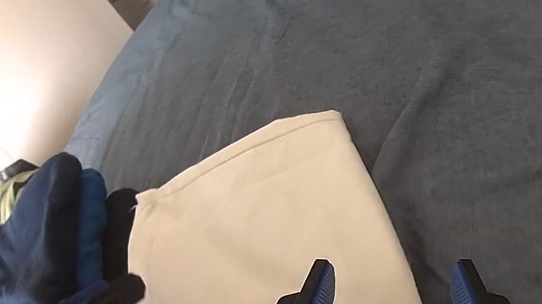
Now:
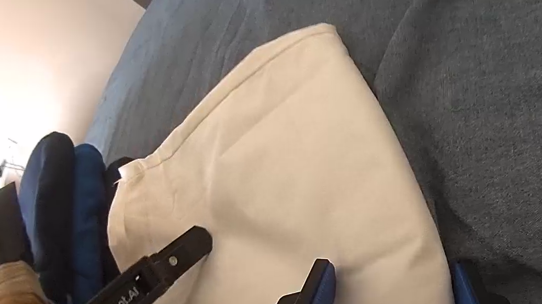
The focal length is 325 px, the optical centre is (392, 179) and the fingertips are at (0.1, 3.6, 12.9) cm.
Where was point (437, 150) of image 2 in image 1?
[418, 224]
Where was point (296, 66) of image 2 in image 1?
[309, 141]
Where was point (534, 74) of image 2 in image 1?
[490, 174]
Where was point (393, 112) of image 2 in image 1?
[385, 191]
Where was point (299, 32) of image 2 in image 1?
[313, 115]
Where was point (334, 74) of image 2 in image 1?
[339, 155]
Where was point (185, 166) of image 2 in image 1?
[195, 202]
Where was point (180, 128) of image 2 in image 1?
[193, 169]
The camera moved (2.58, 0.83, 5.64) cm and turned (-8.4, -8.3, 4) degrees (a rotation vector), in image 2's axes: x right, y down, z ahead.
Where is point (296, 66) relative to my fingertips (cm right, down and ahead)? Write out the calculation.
In image 1: (309, 141)
Lens distortion: too large to triangulate
Estimated depth ≈ 15.8 cm
Right of the camera ≈ -5.0 cm
Down from the camera ≈ -6.0 cm
Offset = (right, down, depth) - fingertips = (-5.0, -6.0, 15.8) - (0.1, 3.6, 12.9) = (-5.1, -9.6, 2.9) cm
Between the fingers? no
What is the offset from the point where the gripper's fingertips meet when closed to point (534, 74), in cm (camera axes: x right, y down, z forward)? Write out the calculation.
In image 1: (490, 174)
Lens distortion: too large to triangulate
Estimated depth ≈ 11.8 cm
Right of the camera ≈ 5.8 cm
Down from the camera ≈ -4.3 cm
Offset = (right, down, depth) - fingertips = (5.8, -4.3, 11.8) - (0.1, 3.6, 12.9) = (5.7, -7.9, -1.1) cm
Between the fingers? no
